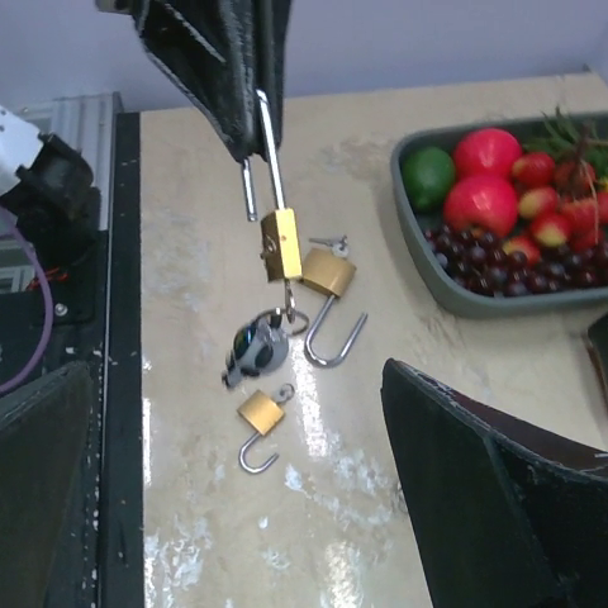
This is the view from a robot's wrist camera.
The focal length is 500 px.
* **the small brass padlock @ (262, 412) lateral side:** right
